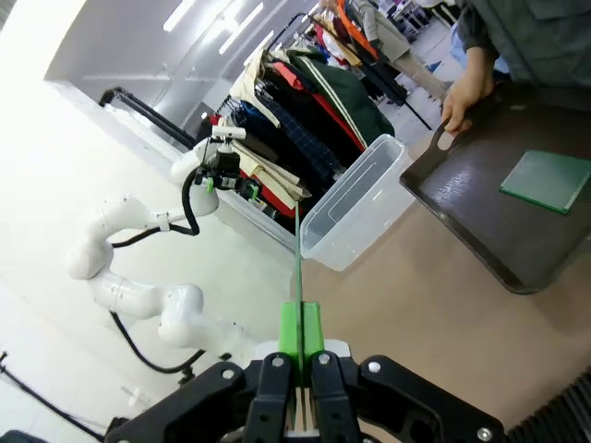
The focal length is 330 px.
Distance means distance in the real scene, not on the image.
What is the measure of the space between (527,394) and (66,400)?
9.826 ft

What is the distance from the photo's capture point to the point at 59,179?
5.917 ft

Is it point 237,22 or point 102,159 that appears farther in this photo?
point 237,22

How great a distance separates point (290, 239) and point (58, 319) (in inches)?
84.11

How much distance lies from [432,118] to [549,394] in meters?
2.971

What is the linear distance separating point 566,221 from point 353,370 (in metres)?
0.328

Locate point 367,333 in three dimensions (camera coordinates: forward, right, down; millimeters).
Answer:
(550, 122, 180)

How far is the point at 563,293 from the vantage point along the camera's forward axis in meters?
0.281

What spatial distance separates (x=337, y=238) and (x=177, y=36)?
3.437 m

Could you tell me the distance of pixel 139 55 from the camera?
261.6 cm

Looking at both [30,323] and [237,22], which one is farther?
[237,22]

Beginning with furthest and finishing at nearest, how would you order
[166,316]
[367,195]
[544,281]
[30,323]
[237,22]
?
[237,22], [30,323], [166,316], [367,195], [544,281]

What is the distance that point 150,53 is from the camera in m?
2.771

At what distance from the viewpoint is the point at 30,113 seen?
161.3 cm

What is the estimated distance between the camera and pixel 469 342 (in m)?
0.363

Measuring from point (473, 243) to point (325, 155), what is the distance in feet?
4.973

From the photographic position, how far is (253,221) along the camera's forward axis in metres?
2.207

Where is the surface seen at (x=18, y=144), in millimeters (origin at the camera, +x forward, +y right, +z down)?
(1692, -1961, -603)

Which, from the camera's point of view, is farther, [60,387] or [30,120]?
[60,387]

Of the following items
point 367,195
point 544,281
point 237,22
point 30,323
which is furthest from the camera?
point 237,22

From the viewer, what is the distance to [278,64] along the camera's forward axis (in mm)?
1675

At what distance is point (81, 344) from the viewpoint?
238.6 centimetres

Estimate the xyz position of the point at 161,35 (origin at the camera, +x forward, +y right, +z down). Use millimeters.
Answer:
(2672, -1319, -1898)
